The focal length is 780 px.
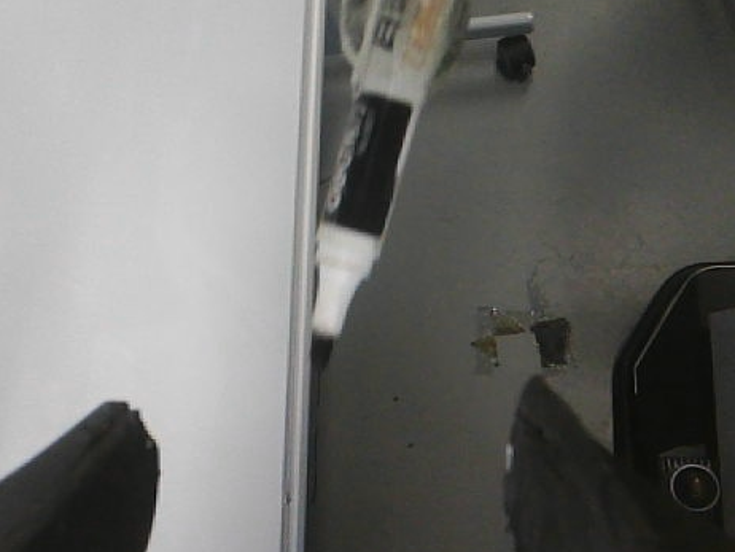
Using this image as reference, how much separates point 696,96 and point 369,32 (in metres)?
1.043

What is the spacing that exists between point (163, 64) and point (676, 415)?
2.326ft

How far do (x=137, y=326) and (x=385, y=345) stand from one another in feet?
2.288

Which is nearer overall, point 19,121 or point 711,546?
point 711,546

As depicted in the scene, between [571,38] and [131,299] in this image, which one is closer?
[131,299]

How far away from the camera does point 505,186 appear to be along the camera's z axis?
3.668 feet

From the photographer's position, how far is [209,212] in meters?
0.431

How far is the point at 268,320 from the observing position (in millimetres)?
454

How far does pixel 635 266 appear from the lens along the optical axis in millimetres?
1060

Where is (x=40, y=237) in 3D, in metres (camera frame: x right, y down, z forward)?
(-0.150, -0.017, 0.354)

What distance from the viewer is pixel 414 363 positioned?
1055 mm

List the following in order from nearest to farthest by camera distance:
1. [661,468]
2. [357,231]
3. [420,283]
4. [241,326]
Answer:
[357,231] < [241,326] < [661,468] < [420,283]

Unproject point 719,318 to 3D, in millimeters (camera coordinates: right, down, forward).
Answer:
(371, 46, 853)

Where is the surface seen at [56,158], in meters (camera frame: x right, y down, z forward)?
(-0.147, -0.056, 0.366)

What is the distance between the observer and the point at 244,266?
44.5cm

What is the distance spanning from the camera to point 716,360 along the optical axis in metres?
0.852

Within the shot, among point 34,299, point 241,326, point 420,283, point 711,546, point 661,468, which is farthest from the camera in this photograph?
point 420,283

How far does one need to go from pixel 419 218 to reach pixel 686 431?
44.7cm

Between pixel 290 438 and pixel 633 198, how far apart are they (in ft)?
2.544

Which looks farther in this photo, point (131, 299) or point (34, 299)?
point (131, 299)

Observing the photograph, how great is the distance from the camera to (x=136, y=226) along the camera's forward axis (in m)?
0.394

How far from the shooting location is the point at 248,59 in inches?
18.52

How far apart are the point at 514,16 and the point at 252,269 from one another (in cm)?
85.3
